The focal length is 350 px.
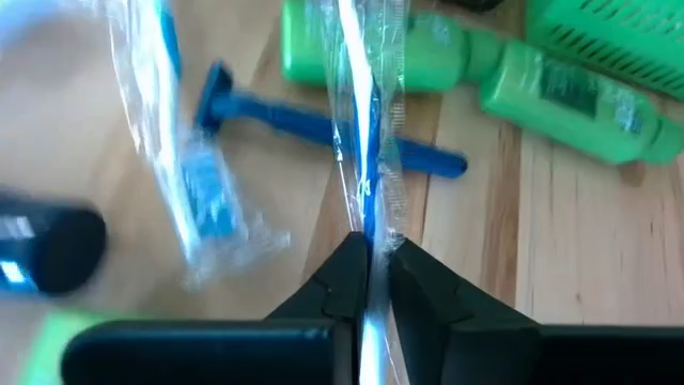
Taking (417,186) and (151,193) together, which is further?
(417,186)

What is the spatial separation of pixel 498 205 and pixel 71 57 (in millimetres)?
189

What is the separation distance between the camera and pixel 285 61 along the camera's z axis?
138 mm

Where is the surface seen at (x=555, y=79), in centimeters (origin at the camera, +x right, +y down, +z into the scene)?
(9.5, -5.2, 15.4)

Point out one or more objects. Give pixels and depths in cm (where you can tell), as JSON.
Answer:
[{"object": "blue razor", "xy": [321, 122], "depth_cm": 13.7}, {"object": "thin clear-wrapped stick", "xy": [367, 160]}]

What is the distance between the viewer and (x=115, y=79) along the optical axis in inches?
5.36

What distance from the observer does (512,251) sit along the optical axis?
0.490 ft

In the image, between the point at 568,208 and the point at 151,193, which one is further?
the point at 568,208

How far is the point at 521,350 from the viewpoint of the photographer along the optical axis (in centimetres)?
4.0

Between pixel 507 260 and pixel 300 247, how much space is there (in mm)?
88

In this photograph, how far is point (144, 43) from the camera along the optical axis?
134 mm

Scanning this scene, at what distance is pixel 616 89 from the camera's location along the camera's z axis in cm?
15.9

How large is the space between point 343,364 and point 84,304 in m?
0.10

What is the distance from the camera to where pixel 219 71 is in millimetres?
140

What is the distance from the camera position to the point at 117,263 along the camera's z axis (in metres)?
0.11

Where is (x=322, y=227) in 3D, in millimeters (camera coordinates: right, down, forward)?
(-9, 12, 135)

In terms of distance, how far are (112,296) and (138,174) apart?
0.04 m

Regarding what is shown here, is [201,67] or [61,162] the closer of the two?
[61,162]
